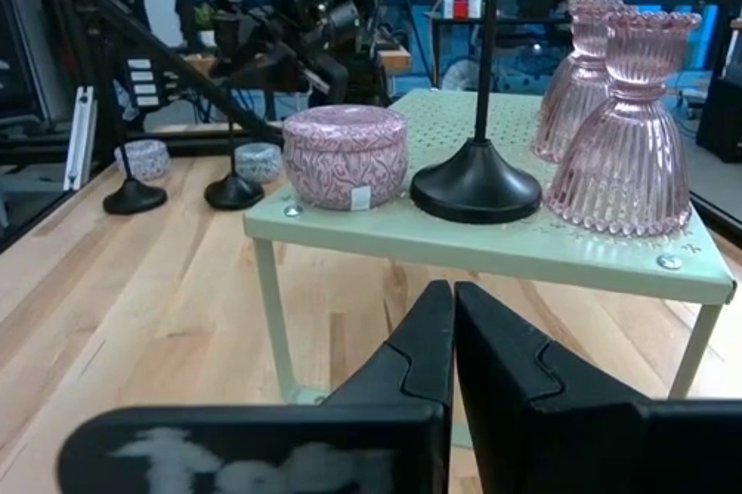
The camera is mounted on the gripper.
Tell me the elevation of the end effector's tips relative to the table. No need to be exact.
Around 176 mm.
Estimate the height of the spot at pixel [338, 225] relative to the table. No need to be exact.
Around 138 mm.
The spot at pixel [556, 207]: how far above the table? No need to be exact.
Around 141 mm.
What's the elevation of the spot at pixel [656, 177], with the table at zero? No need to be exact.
Around 162 mm.
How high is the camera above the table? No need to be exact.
Around 245 mm.
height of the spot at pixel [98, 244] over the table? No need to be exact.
Around 0 mm.
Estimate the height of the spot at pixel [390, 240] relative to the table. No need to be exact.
Around 136 mm.
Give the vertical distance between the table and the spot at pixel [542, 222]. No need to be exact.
Around 138 mm.
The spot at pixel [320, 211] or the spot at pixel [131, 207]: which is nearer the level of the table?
The spot at pixel [131, 207].
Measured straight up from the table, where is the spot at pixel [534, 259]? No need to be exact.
Around 137 mm.
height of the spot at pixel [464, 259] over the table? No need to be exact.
Around 133 mm.
